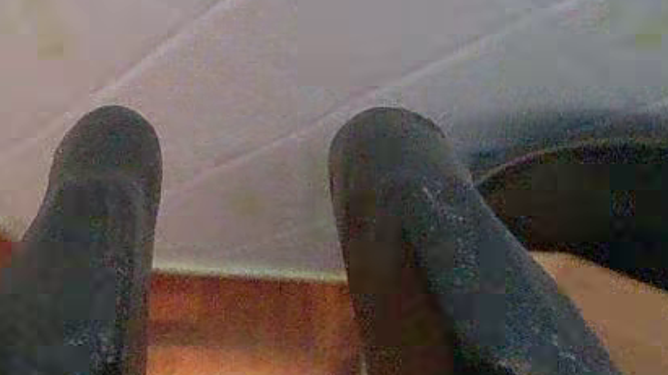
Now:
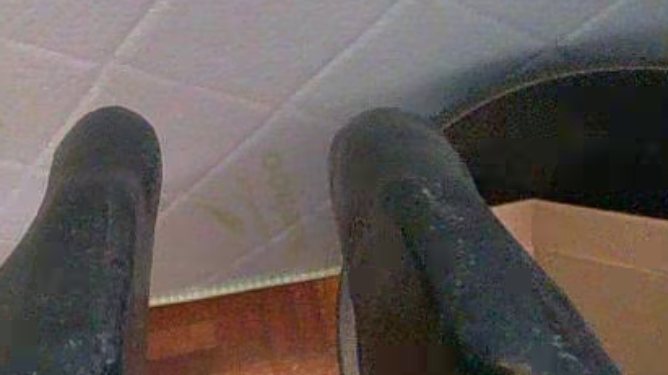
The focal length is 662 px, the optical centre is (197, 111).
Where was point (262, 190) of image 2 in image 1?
[296, 182]
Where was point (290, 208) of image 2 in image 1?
[315, 206]
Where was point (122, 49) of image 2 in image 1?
[219, 6]
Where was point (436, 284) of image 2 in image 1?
on the gripper
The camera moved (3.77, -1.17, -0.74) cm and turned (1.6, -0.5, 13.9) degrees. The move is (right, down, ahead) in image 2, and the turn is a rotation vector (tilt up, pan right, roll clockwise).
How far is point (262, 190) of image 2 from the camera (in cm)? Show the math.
Same point in image 1: (296, 182)
Lens distortion: small
Corrected for the turn = (296, 182) rotated by (-1.6, 0.5, -13.9) degrees = (319, 174)
Shift in x = 319 − 262 = 57 px
Pixels from centre = 319 − 197 = 122 px
Depth = (focal length × move right − pixels from centre × move ahead) / shift = (662 × 3.77 − 122 × (-0.74)) / 57 = (2495.74 − (-90.28)) / 57 = 2586.02 / 57 = 45.4 cm
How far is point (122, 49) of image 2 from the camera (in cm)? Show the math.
Same point in image 1: (219, 6)
Lens distortion: small
Corrected for the turn = (219, 6) rotated by (-1.6, 0.5, -13.9) degrees = (201, 22)
Shift in x = 201 − 122 = 79 px
Pixels from centre = 201 − 197 = 4 px
Depth = (focal length × move right − pixels from centre × move ahead) / shift = (662 × 3.77 − 4 × (-0.74)) / 79 = (2495.74 − (-2.96)) / 79 = 2498.7 / 79 = 31.6 cm
